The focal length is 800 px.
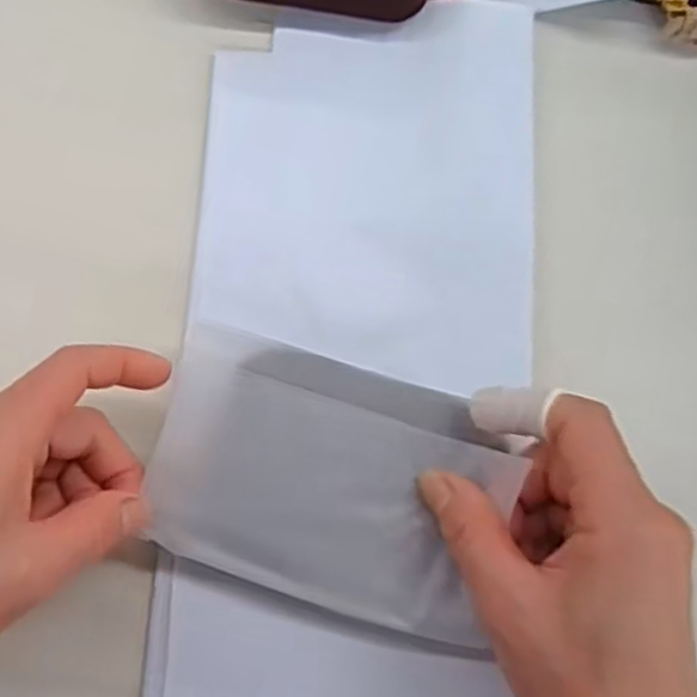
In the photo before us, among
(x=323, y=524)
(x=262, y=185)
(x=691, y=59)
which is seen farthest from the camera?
(x=691, y=59)

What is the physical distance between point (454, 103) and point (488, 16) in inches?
1.84

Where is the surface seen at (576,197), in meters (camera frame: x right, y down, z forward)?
(0.099, -0.068, 0.380)

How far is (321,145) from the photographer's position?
13.79 inches

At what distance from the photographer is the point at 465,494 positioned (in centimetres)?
29.3

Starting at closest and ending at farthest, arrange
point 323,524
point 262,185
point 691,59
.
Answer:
1. point 323,524
2. point 262,185
3. point 691,59

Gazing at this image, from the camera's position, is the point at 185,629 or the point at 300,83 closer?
the point at 185,629

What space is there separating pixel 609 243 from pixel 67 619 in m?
0.281

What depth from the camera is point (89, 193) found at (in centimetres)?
40.3

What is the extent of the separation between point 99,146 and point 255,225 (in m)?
0.123

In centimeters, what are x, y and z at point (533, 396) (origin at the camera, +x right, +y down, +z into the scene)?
(6.2, 1.6, 29.5)

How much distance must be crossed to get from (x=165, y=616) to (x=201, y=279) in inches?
5.45

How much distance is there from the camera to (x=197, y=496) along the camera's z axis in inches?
11.84

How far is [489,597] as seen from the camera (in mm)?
273

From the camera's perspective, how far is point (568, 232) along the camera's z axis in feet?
1.244

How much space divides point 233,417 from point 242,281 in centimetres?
6.3

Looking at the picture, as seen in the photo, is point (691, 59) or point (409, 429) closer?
point (409, 429)

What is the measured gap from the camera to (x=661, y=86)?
15.34 inches

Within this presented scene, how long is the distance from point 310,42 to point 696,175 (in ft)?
0.588

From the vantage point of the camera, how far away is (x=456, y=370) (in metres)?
0.334

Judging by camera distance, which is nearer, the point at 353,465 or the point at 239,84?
the point at 353,465

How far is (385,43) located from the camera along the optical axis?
37.0 centimetres

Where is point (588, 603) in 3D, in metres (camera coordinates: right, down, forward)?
(0.070, 0.076, 0.258)
